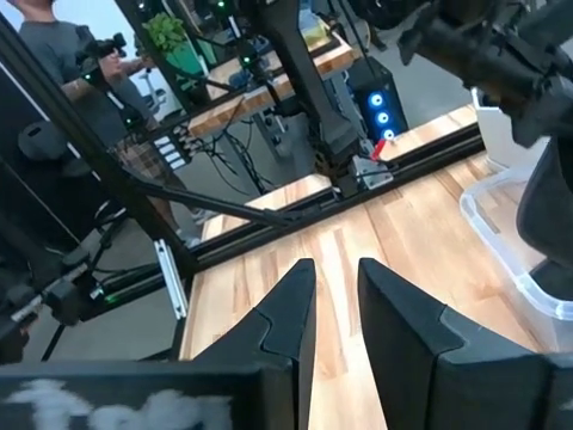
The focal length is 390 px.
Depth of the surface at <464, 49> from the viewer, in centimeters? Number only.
34
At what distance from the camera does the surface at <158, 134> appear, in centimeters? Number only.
187
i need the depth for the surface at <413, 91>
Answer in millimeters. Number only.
3022
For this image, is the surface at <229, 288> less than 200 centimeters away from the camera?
Yes
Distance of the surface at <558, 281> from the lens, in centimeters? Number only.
43
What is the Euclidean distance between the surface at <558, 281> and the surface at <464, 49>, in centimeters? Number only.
29
